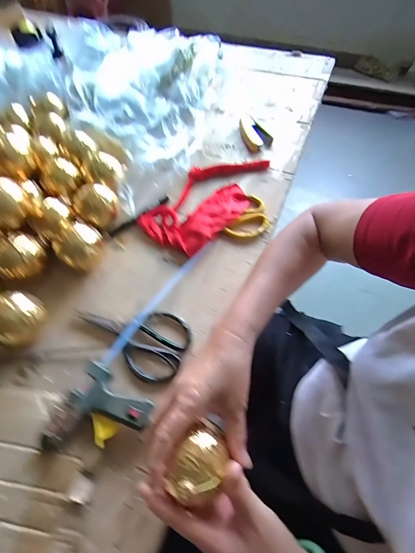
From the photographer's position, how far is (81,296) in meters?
0.480

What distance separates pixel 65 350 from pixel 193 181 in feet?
1.285

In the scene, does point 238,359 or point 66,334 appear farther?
point 66,334

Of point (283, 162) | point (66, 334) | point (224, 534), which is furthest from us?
point (283, 162)

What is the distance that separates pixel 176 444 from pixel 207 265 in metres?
0.277

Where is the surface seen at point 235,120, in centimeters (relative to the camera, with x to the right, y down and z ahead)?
(6.5, -37.2, 69.3)

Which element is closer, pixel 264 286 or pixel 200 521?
pixel 200 521

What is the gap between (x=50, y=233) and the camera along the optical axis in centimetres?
48.9

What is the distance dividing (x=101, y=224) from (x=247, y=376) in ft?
1.190

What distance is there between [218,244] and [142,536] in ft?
1.308

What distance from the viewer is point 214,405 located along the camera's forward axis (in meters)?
0.300

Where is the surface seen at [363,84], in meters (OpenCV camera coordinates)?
(0.978, -1.210, 1.853)

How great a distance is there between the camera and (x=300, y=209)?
165.7 cm

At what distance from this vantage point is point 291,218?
1538 mm

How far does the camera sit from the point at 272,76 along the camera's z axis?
0.757 metres

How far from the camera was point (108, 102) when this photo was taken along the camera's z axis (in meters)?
0.584

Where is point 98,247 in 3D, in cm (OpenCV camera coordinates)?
(-17.9, -4.8, 47.8)

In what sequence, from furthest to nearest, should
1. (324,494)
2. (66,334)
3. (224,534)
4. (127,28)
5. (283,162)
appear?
(127,28)
(283,162)
(66,334)
(324,494)
(224,534)

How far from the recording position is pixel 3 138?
47.7 centimetres

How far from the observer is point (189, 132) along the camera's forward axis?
634 mm

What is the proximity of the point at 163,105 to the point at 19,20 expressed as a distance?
622 mm

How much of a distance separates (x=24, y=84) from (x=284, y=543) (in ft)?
3.220
